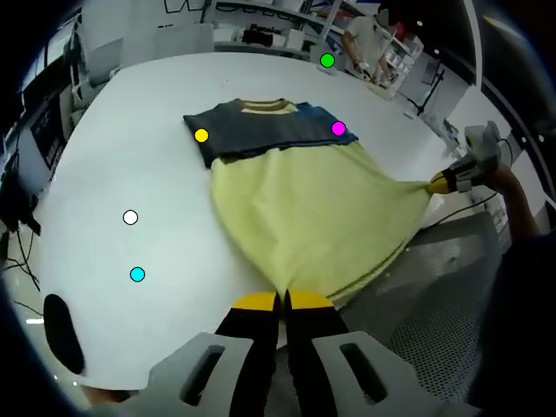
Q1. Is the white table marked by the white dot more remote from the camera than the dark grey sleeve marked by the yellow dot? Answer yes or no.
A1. No.

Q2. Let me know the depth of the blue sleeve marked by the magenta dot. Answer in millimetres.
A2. The depth is 395 millimeters.

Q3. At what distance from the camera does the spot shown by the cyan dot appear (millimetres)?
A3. 143 millimeters from the camera.

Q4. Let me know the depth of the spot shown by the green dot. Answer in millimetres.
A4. 1106 millimeters or so.

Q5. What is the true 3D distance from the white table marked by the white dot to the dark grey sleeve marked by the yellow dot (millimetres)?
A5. About 167 millimeters, straight-line.

